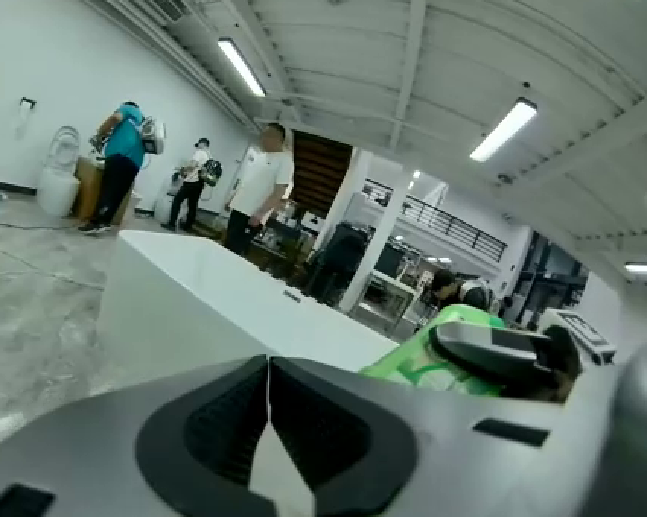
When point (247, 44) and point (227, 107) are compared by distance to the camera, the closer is point (247, 44).
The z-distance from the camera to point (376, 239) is 12 ft.
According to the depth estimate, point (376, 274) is 12 ft from the camera.
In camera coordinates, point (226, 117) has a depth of 14 ft.
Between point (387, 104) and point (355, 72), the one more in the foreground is point (355, 72).
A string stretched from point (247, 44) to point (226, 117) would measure 7 ft.
